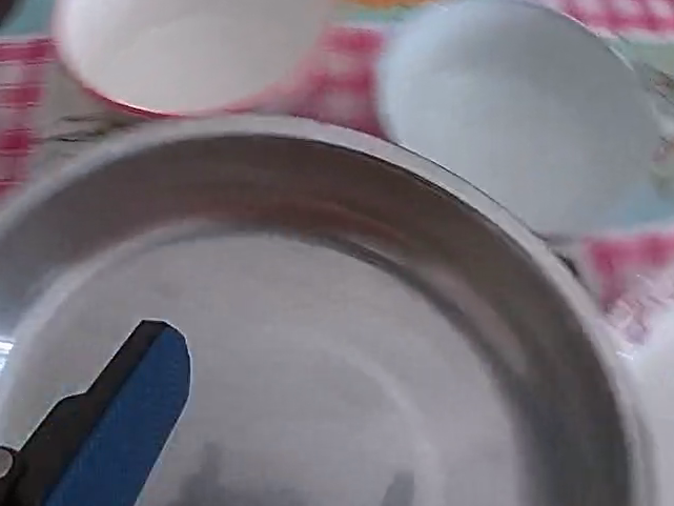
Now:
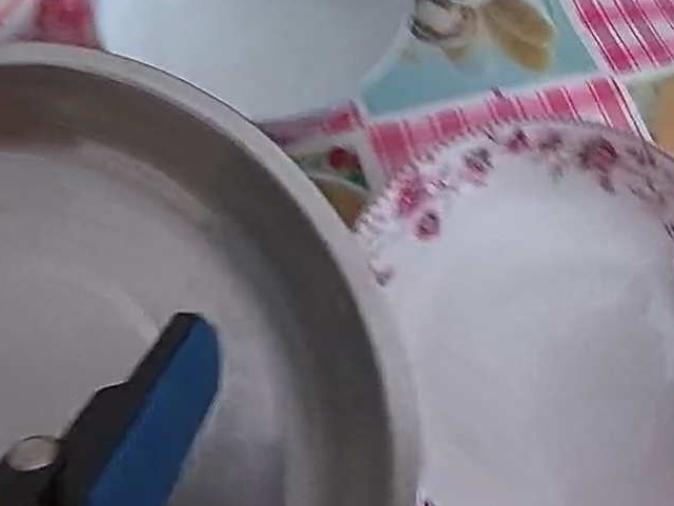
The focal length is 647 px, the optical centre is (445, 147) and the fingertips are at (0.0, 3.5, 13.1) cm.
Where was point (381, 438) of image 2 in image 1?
out of view
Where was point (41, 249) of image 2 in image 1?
[299, 320]
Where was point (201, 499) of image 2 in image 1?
out of view
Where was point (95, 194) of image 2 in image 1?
[362, 275]
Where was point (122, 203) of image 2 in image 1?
[391, 288]
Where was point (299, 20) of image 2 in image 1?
[545, 135]
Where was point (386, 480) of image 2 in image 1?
out of view
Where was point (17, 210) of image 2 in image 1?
[277, 277]
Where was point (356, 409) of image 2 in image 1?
[599, 489]
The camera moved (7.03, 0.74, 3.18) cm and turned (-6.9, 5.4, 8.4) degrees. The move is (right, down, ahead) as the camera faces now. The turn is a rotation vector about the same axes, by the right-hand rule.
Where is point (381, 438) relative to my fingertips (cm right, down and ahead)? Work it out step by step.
Match in image 1: out of view, so can't triangulate
Depth ≈ 15.8 cm
Right of the camera ≈ -1.7 cm
Down from the camera ≈ 7.7 cm
Offset = (right, down, depth) - fingertips = (-1.7, 7.7, 15.8) - (0.0, 3.5, 13.1) = (-1.7, 4.2, 2.7) cm
Is that point where the fingertips would close? no
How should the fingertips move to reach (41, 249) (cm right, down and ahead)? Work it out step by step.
Match in image 1: (299, 320)
Lens distortion: too large to triangulate
Depth ≈ 17.9 cm
Right of the camera ≈ -13.1 cm
Down from the camera ≈ 3.3 cm
Offset = (right, down, depth) - fingertips = (-13.1, 3.3, 17.9) - (0.0, 3.5, 13.1) = (-13.1, -0.2, 4.8) cm
Is that point where the fingertips would close? no
